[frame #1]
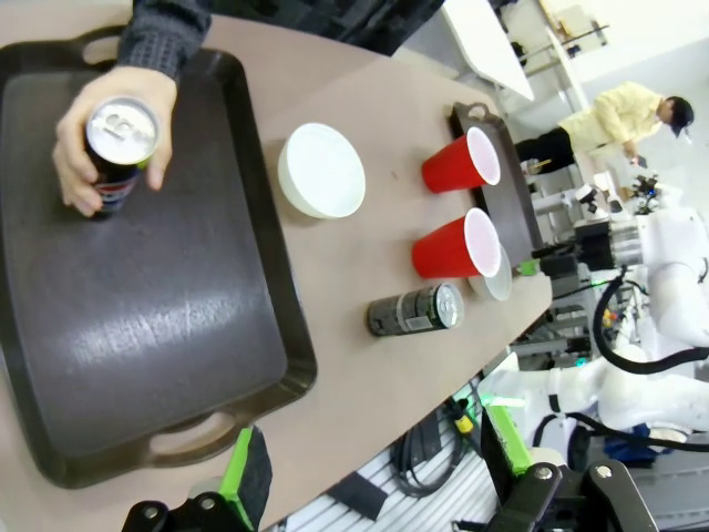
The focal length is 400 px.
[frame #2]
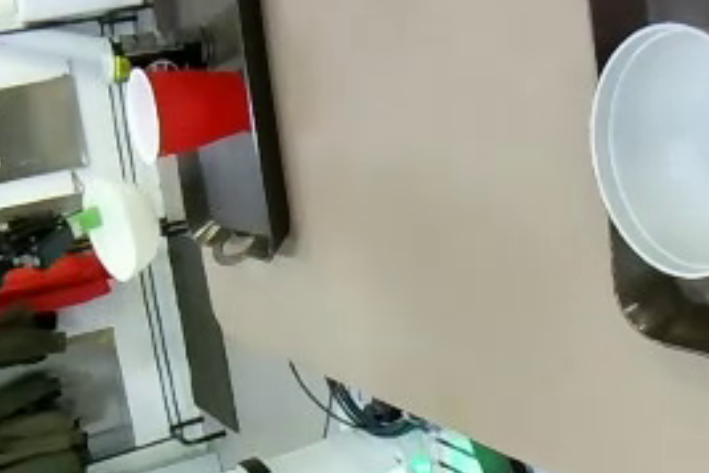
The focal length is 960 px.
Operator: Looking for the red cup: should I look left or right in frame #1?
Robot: right
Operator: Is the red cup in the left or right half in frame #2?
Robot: left
